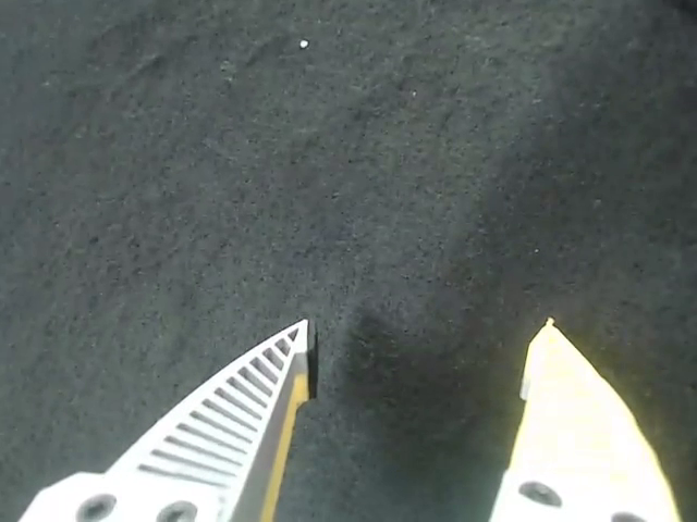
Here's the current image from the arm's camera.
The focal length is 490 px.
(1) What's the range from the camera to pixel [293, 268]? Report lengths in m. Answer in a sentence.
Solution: The distance from the camera to pixel [293, 268] is 0.145 m.
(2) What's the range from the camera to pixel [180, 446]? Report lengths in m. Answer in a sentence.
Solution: The distance from the camera to pixel [180, 446] is 0.087 m.
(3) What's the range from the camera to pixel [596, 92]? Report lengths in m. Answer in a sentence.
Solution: The distance from the camera to pixel [596, 92] is 0.129 m.
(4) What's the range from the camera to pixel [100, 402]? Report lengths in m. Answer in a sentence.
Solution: The distance from the camera to pixel [100, 402] is 0.157 m.
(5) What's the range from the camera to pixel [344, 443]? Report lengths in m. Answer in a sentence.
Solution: The distance from the camera to pixel [344, 443] is 0.138 m.
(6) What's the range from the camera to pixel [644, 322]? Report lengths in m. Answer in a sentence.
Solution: The distance from the camera to pixel [644, 322] is 0.123 m.
